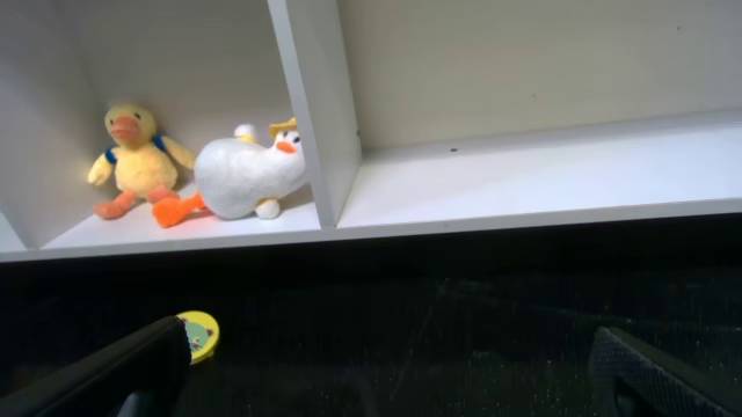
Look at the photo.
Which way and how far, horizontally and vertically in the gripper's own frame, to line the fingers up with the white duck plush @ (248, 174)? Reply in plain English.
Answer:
To center the white duck plush @ (248, 174) on the tool axis, the gripper moves 11.4 centimetres to the left and 5.8 centimetres down.
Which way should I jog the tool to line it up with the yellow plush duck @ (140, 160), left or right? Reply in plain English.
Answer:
Measured against the claw, the yellow plush duck @ (140, 160) lies left.
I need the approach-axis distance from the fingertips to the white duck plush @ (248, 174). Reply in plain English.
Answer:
Counting only the direction the gripper points, the white duck plush @ (248, 174) is ahead of the jaw tips by 24.3 centimetres.
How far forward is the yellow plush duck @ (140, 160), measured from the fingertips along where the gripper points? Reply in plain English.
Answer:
In the gripper's forward direction, the gap from the tips to the yellow plush duck @ (140, 160) measures 32.4 centimetres.
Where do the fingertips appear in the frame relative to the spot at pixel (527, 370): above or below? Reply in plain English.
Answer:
The fingertips appear above the spot at pixel (527, 370) in the frame.
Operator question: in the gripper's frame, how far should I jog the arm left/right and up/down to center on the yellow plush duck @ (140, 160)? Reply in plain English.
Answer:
The alignment correction needed for the yellow plush duck @ (140, 160) in the gripper's frame is 26.4 centimetres to the left and 7.7 centimetres down.
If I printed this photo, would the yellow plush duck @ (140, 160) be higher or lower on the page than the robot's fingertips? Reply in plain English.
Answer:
In the photo, the yellow plush duck @ (140, 160) appears higher than the robot's fingertips.
